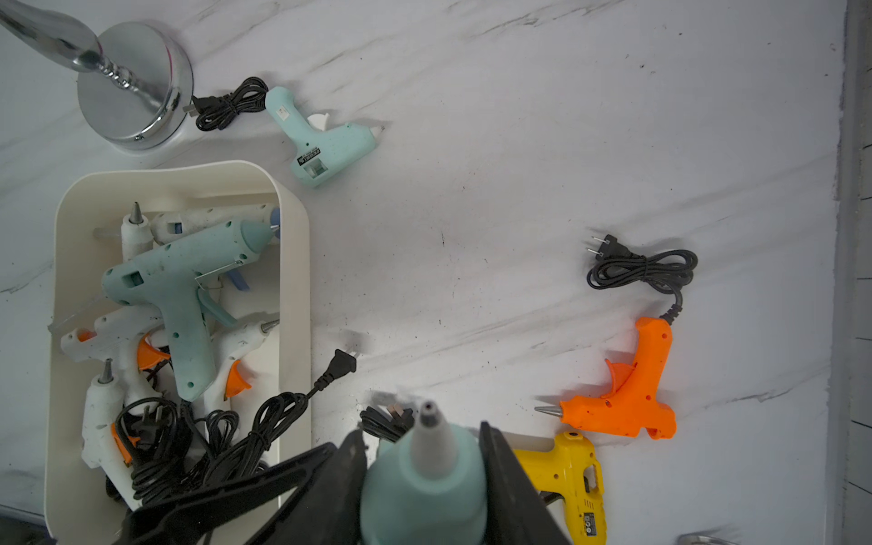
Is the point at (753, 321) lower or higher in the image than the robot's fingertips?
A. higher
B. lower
A.
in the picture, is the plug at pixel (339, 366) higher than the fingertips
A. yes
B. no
A.
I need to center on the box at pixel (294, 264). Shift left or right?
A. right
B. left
B.
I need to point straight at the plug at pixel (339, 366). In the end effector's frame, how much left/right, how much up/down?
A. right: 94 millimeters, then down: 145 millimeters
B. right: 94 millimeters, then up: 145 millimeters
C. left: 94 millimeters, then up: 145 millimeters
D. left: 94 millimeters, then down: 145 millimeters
D.
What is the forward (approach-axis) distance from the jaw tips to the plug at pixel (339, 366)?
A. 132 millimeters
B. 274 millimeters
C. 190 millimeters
C.
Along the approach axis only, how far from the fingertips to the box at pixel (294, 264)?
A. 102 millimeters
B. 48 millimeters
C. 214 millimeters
C.
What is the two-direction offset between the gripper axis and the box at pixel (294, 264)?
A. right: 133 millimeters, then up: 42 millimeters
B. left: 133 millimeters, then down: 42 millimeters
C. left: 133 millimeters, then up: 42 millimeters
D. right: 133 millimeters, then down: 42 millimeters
B.
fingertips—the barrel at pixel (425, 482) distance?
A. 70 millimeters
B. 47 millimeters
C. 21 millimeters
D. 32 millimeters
C.
